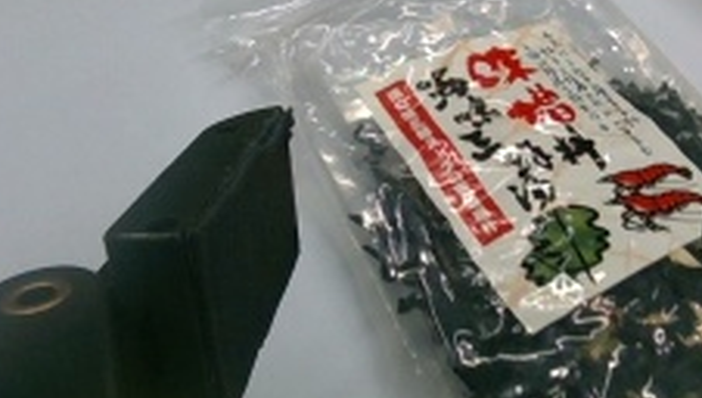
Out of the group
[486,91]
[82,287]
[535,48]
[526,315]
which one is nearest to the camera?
[82,287]

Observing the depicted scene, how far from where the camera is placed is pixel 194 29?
0.305m

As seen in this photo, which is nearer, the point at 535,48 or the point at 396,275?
the point at 396,275

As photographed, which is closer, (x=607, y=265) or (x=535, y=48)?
(x=607, y=265)

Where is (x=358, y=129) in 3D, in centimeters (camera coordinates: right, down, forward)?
(0.4, -2.7, 26.2)

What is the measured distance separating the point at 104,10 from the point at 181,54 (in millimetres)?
42

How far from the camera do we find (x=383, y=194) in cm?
24.2

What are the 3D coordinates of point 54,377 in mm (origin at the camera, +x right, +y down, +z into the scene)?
(-26, 16, 64)

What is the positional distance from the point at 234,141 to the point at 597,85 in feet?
0.717

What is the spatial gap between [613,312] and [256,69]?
0.176 m

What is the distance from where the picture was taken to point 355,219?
0.240 m

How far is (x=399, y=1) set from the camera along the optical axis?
0.315m

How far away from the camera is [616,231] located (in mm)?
224

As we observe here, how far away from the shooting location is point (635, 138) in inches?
9.91

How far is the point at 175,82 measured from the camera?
289 mm

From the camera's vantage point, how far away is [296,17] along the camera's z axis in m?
0.311

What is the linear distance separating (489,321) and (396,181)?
0.062 m

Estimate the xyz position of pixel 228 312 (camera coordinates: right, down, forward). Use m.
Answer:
(-0.014, 0.013, 0.081)

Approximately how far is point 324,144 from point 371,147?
0.022 metres

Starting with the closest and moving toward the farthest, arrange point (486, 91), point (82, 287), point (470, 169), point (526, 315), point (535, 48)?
point (82, 287) → point (526, 315) → point (470, 169) → point (486, 91) → point (535, 48)

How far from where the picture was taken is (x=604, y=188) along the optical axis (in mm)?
236

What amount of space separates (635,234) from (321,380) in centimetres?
11.7

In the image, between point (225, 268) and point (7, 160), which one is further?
point (7, 160)
